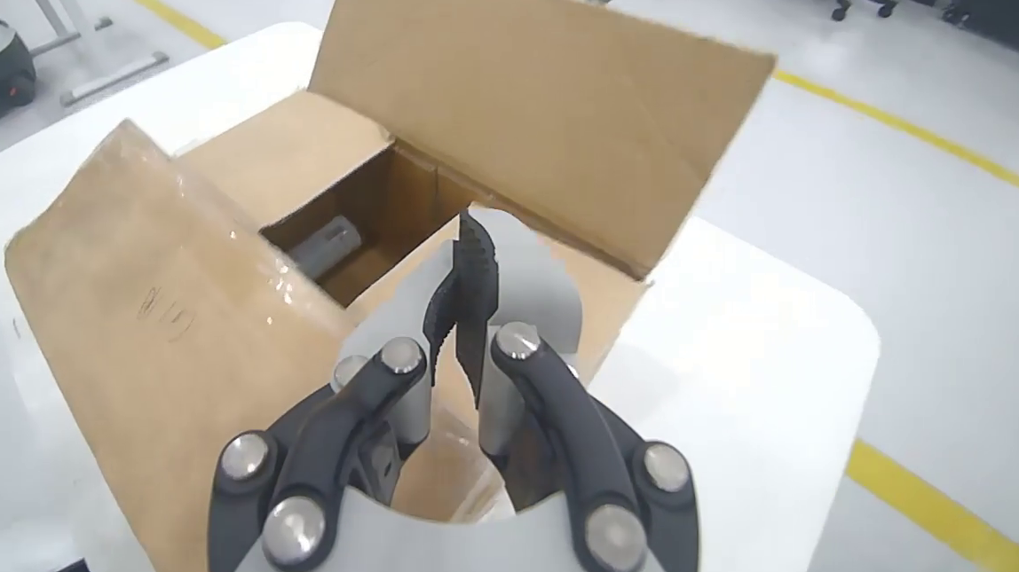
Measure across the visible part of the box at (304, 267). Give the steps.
True size ≈ 35.1 cm
Edge pixels: (73, 413), (681, 31)
Apparent size = √((681 − 73)² + (413 − 31)²) = 718 px
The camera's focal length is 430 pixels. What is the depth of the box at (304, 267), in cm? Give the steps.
Depth = focal length × true size ÷ apparent size = 430 × 35.1 ÷ 718 = 21.0 cm
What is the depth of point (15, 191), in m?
0.538
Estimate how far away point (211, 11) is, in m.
2.298
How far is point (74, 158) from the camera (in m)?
0.573
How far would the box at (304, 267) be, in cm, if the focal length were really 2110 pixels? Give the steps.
Depth = focal length × true size ÷ apparent size = 2110 × 35.1 ÷ 718 = 103.1 cm
